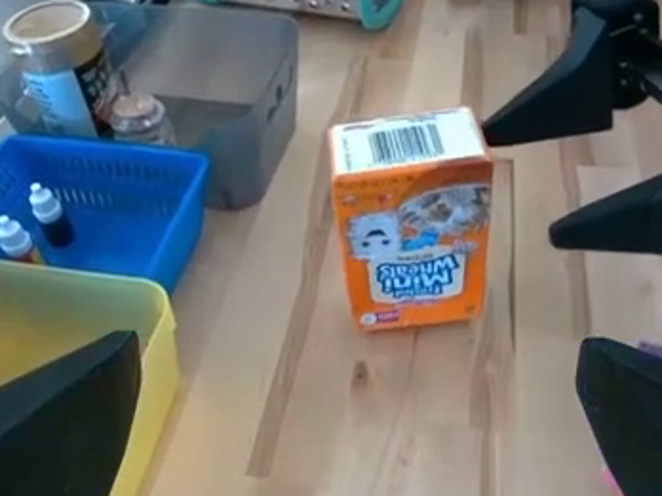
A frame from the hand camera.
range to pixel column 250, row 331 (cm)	37.0
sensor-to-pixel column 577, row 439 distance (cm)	31.8
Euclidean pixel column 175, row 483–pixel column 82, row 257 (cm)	17.9
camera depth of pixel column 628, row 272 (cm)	38.8
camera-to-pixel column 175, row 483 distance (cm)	30.9
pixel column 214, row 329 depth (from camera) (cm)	37.2
